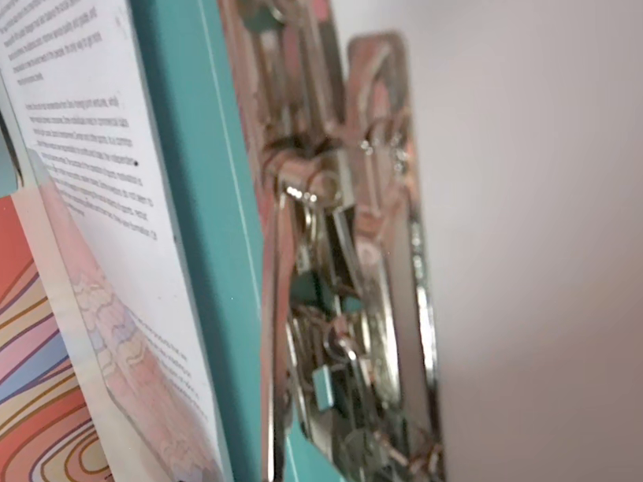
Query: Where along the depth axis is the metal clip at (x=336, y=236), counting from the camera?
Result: about 8.1 cm
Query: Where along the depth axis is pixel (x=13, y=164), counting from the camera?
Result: about 33.3 cm
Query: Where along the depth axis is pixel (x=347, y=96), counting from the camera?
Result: about 6.9 cm
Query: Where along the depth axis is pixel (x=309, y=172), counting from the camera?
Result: about 7.6 cm
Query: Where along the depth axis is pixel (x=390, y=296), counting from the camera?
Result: about 7.6 cm
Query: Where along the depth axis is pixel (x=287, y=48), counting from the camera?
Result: about 7.3 cm
